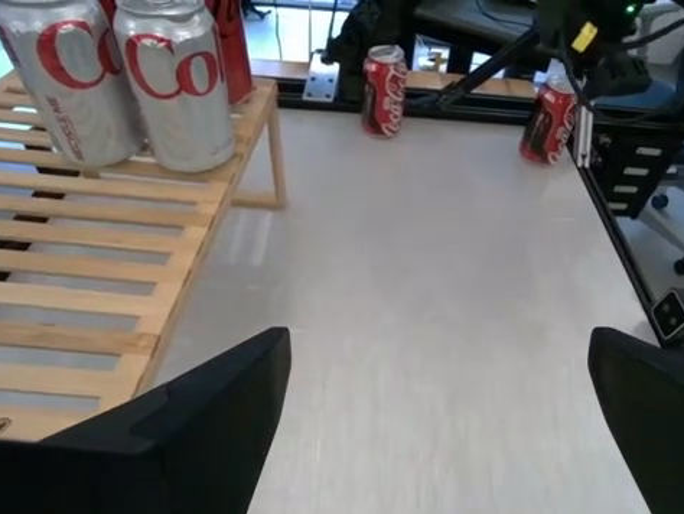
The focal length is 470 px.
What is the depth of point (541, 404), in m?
0.457
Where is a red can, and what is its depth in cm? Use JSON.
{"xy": [384, 64], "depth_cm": 65.3}
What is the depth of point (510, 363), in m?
0.486
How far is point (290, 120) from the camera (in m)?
0.745
